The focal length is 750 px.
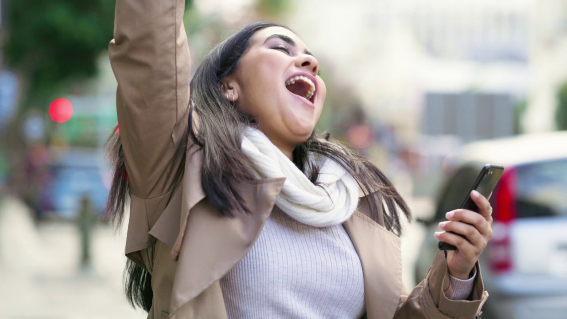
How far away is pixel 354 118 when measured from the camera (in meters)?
28.8

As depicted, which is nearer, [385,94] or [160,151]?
[160,151]

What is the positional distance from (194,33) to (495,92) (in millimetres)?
19116

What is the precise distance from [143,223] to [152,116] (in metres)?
0.34

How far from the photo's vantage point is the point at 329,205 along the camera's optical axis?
2285 mm

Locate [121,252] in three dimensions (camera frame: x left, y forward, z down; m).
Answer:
(2.95, 13.57, 1.69)

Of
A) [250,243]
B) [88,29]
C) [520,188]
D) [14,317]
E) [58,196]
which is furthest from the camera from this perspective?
[58,196]

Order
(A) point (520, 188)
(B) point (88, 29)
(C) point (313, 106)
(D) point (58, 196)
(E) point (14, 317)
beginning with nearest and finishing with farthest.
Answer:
(C) point (313, 106) < (A) point (520, 188) < (E) point (14, 317) < (B) point (88, 29) < (D) point (58, 196)

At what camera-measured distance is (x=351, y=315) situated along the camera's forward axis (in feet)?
7.64

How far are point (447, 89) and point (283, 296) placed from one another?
5085cm

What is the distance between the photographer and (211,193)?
6.79 feet

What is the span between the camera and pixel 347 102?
42.9m

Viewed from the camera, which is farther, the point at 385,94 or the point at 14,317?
the point at 385,94

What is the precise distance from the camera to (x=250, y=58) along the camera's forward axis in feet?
8.12

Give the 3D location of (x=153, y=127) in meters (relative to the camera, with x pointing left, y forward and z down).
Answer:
(0.36, 2.08, -0.09)

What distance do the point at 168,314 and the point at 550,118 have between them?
1073 inches

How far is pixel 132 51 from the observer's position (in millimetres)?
2027

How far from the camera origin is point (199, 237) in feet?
6.70

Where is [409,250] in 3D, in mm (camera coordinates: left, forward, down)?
(-2237, 13312, 1621)

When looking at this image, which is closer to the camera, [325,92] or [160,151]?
[160,151]

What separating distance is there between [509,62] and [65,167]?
43.2 metres

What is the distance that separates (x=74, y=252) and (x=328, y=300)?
1129 centimetres

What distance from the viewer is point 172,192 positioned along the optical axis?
221 centimetres
